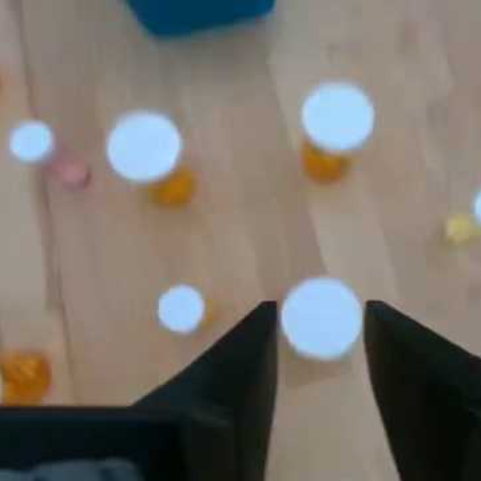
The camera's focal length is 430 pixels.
From the jaws, how far left or right is the white cap seen at (322, 309) in centimetres?
Roughly 1.3 cm to the right.
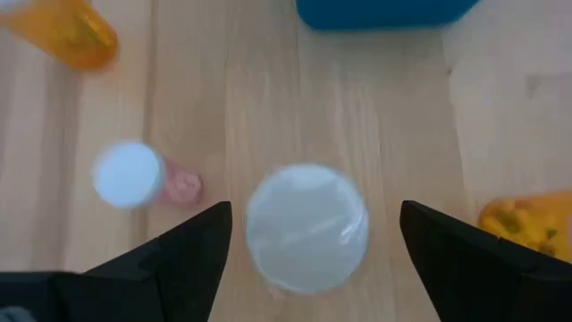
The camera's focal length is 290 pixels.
From the jaws, how far left or right is the white cap seen at (130, 166) in centimetres?
Roughly 7.2 cm to the left.
